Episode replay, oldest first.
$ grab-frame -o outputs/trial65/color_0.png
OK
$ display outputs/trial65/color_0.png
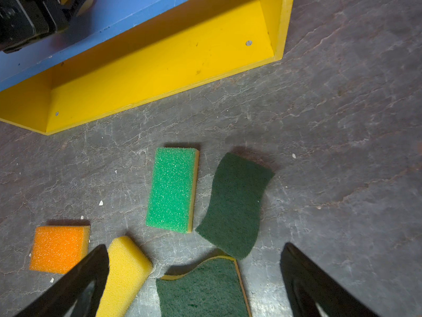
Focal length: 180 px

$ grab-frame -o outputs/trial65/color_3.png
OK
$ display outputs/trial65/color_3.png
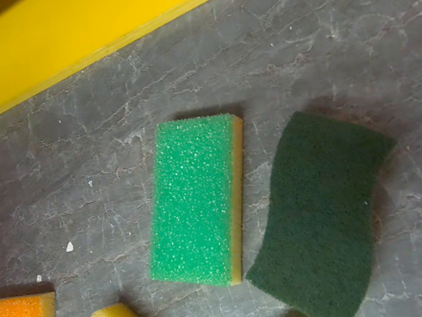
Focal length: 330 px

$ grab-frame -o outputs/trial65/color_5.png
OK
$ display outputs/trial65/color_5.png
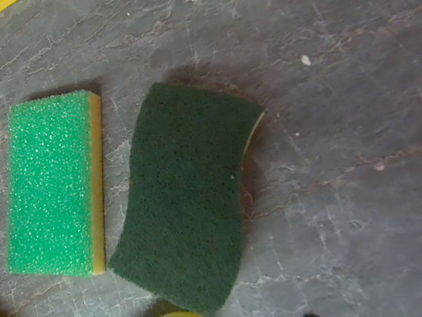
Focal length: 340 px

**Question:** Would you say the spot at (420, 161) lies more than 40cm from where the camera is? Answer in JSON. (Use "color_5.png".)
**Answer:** {"answer": false}

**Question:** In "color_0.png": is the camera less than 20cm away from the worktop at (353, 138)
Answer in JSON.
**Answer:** {"answer": false}

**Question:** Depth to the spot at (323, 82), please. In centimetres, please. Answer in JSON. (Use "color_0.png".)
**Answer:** {"answer_cm": 26.1}

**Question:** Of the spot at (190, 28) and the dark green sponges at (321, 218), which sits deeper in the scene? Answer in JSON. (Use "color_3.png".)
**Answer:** {"answer": "spot at (190, 28)"}

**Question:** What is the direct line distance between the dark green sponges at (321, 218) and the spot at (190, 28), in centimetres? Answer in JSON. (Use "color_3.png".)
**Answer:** {"answer_cm": 19.5}

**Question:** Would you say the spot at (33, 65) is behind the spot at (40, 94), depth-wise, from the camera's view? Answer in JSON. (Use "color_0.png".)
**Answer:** {"answer": false}

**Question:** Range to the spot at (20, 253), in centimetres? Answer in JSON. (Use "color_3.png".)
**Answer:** {"answer_cm": 36.2}

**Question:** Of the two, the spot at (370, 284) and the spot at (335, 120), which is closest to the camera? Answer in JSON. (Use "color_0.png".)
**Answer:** {"answer": "spot at (370, 284)"}

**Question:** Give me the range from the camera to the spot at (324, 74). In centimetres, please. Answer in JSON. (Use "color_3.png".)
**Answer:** {"answer_cm": 22.6}

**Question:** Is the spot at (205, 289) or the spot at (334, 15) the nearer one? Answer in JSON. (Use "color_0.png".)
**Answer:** {"answer": "spot at (205, 289)"}

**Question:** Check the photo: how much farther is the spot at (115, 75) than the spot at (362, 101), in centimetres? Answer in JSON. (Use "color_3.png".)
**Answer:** {"answer_cm": 12.2}

